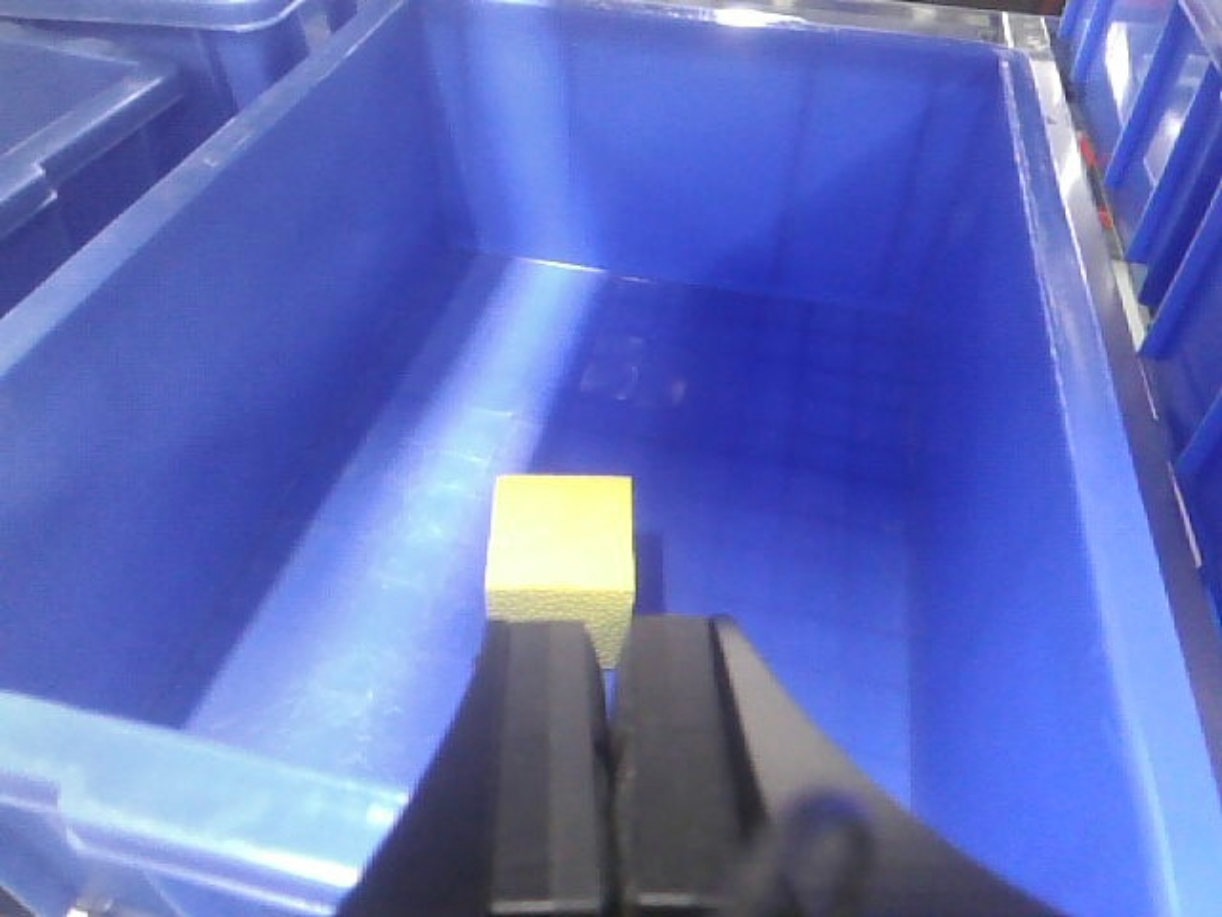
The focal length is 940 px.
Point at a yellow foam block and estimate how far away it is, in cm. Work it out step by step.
Location: (558, 543)
Edge pixels: (485, 571), (636, 571)
Apparent size = 636 - 485 = 151 px
Physical size ≈ 5.7 cm
Depth = focal length · physical size / apparent size = 940 · 5.7 / 151 = 35.5 cm
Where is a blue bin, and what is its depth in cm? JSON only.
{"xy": [230, 381], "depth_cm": 39.6}
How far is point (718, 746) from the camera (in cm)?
8.8
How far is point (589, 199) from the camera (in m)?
0.588
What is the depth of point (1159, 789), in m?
0.199
